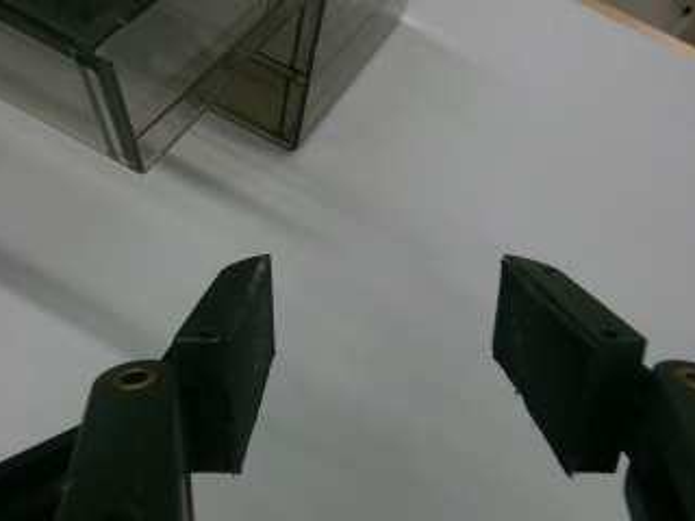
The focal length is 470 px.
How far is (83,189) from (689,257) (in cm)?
26.7

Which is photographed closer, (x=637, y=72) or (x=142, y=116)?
(x=142, y=116)

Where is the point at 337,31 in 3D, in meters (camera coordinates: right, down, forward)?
(-0.004, -0.085, 0.175)

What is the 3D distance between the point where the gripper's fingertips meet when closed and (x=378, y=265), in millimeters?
70

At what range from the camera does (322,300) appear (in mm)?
169

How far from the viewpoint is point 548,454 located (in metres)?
0.158

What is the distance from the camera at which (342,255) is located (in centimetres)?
18.1

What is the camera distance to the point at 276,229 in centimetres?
18.0

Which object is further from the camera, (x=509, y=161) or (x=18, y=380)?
(x=509, y=161)

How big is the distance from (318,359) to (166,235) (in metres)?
0.070

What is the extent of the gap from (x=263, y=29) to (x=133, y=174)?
3.15 inches

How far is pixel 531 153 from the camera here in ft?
0.782

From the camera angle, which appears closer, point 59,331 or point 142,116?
point 142,116

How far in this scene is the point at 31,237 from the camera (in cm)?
15.6

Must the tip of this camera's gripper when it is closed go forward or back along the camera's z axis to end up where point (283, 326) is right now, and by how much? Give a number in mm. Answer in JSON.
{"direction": "forward", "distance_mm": 48}

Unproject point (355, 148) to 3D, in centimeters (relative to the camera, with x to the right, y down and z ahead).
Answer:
(0.3, -5.0, 21.2)

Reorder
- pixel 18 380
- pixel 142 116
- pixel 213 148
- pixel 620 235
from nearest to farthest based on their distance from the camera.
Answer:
pixel 142 116 → pixel 18 380 → pixel 213 148 → pixel 620 235

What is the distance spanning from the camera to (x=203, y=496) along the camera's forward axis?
129mm

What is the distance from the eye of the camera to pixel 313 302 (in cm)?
16.8

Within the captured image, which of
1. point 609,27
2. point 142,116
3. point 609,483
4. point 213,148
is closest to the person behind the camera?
point 142,116

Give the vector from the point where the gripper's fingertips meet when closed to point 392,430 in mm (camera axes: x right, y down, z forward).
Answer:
(6, 48, 38)

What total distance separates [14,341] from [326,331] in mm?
95

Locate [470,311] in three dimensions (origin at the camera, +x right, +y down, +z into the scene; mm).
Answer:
(47, 20, 181)

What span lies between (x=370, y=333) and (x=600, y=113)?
0.675 ft

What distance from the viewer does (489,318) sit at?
0.595 ft

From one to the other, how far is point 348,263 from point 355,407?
0.176 ft

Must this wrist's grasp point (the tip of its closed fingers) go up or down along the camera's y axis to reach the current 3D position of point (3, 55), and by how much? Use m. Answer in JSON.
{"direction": "up", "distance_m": 0.046}
